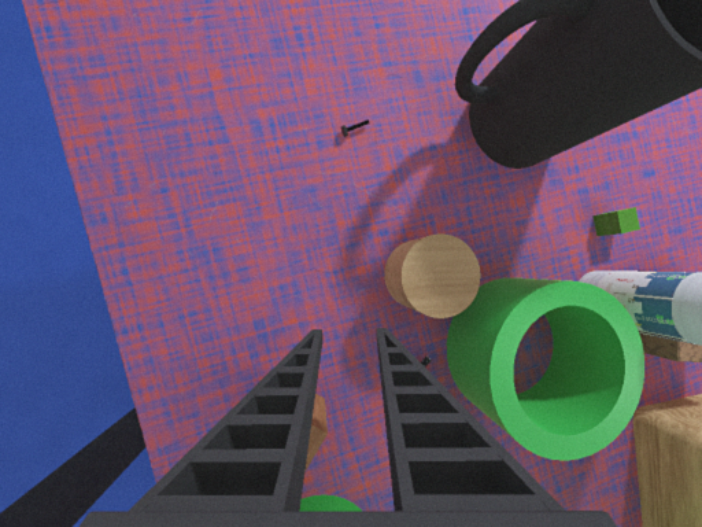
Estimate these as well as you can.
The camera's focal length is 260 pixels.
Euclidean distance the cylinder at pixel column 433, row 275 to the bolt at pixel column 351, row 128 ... 0.114 m
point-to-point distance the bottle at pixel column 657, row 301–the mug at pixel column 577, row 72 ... 0.143 m
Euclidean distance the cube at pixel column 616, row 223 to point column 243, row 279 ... 0.278 m
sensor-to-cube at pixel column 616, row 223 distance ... 0.197 m
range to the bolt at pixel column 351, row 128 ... 0.180 m
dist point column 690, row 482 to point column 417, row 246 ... 0.263 m
